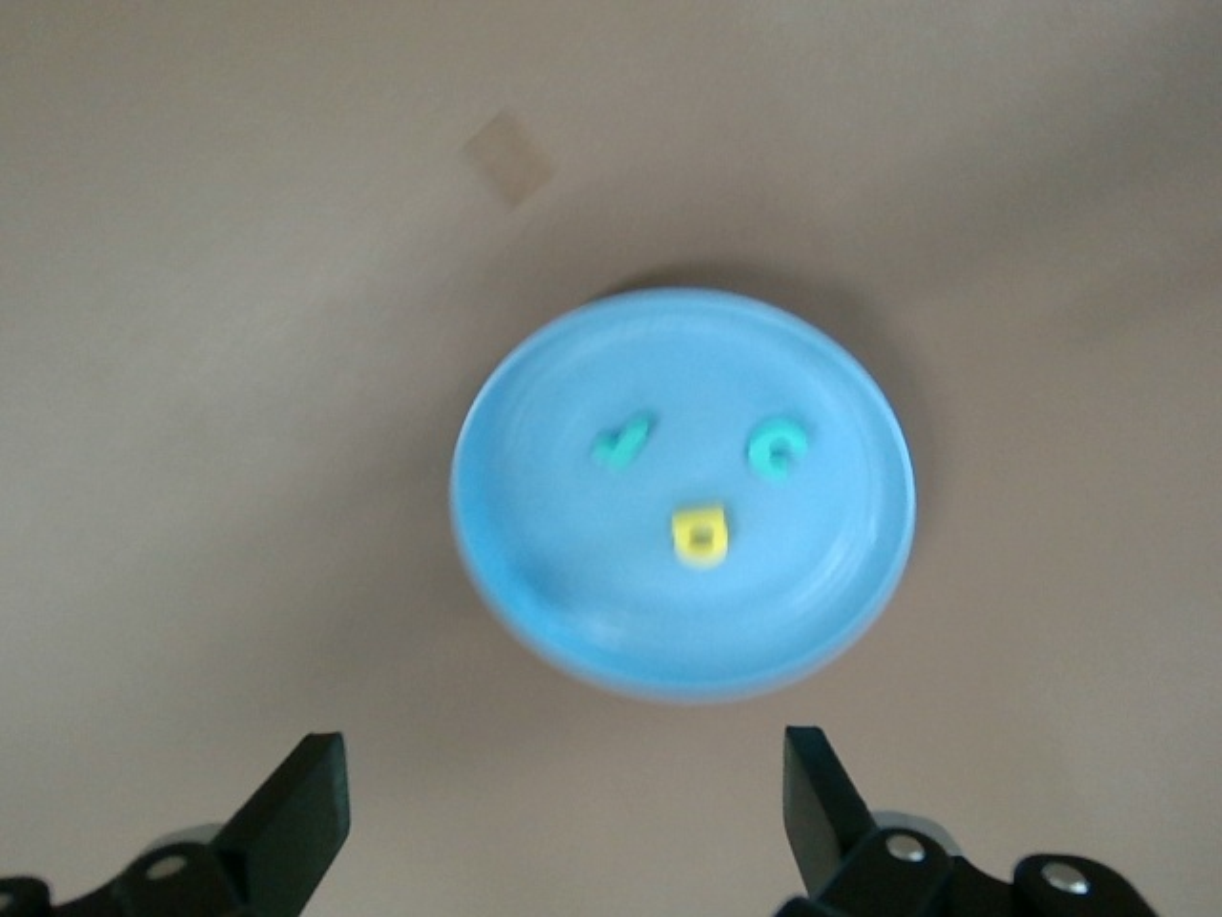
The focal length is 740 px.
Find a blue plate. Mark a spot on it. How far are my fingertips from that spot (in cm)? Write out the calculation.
Where the fingertips would meet: pixel (570, 746), depth ≈ 16.4 cm
Blue plate: pixel (684, 495), depth ≈ 33.2 cm
Ahead = object depth − fingertip depth = 33.2 − 16.4 = 16.8 cm
Right of the fingertips ≈ 4.1 cm
Down from the fingertips ≈ -4.9 cm
Distance = √(ahead² + right² + down²) = √(16.8² + 4.1² + (-4.9)²) = 18.0 cm
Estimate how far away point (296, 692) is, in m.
0.425
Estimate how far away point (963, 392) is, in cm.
30.3
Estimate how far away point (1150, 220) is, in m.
0.267
